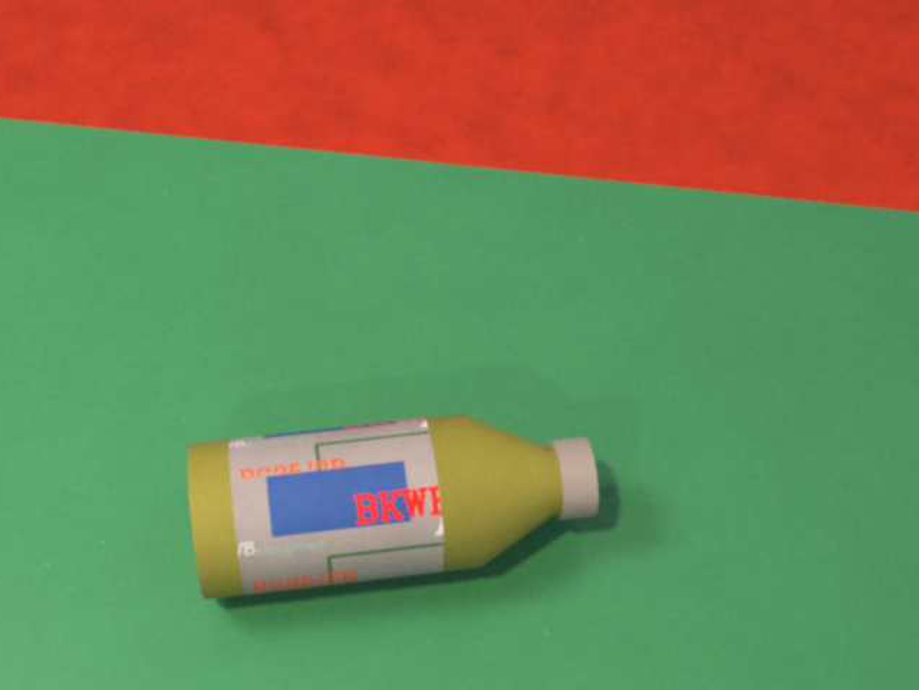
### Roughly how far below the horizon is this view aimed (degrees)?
54 degrees.

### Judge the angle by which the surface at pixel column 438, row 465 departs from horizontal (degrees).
9 degrees.

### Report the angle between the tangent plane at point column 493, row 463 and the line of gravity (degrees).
60 degrees.

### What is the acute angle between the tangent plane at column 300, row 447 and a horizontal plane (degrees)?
22 degrees.

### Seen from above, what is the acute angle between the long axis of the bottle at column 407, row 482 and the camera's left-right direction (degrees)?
9 degrees.

